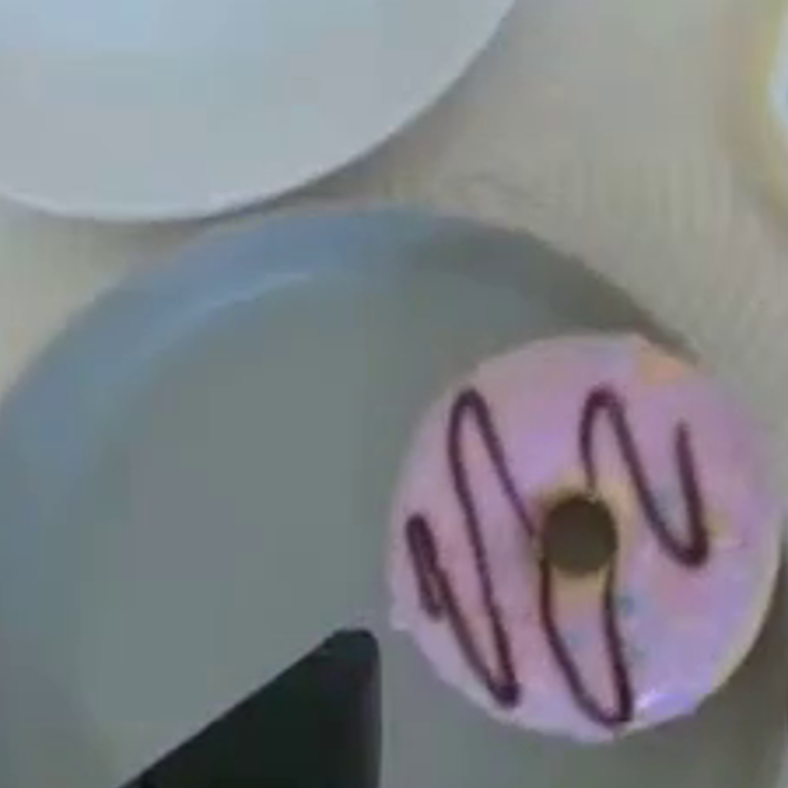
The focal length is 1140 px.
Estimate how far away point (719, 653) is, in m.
0.175
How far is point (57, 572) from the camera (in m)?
0.261
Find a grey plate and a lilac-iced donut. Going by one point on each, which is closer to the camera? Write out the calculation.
Grey plate: at (162, 541), depth ≈ 26.4 cm
Lilac-iced donut: at (583, 558), depth ≈ 18.2 cm
Comparison: 18.2 < 26.4
Answer: lilac-iced donut
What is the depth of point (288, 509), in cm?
26.4
